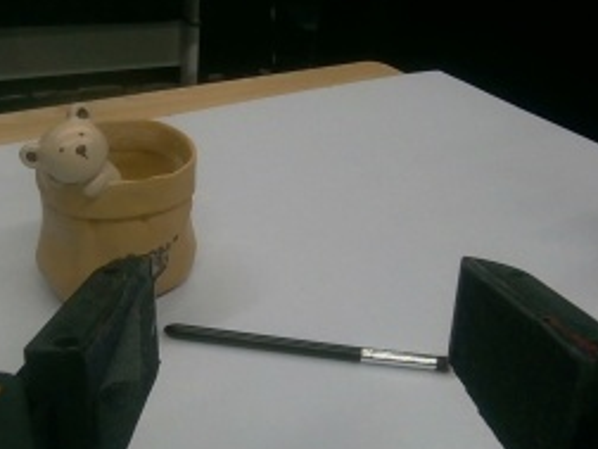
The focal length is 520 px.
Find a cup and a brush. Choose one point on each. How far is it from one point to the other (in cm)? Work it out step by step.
Cup: at (117, 205), depth ≈ 23.6 cm
Brush: at (304, 345), depth ≈ 26.9 cm
Difference across the image ≈ 11.3 cm
Depth difference = 26.9 - 23.6 = 3.3 cm
Total distance = √(difference across the image² + depth difference²) = √(11.3² + 3.3²) = 11.8 cm
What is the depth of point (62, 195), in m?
0.229
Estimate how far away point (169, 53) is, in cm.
179.6
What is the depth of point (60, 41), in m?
1.586
